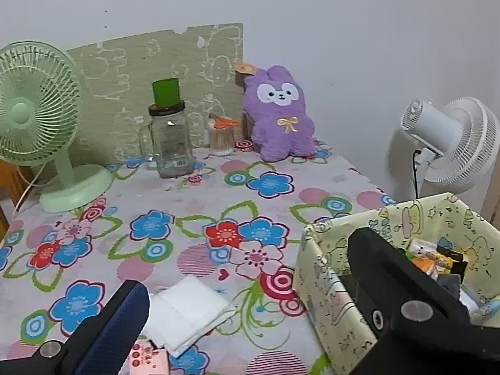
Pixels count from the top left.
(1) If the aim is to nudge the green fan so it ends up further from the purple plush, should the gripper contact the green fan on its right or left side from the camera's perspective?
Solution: Right
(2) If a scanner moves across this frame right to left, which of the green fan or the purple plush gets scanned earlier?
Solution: The purple plush
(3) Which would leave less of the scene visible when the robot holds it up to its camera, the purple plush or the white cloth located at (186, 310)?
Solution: The purple plush
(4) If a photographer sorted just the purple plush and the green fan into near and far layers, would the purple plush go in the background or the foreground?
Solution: The background
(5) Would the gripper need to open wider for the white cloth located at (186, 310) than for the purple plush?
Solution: No
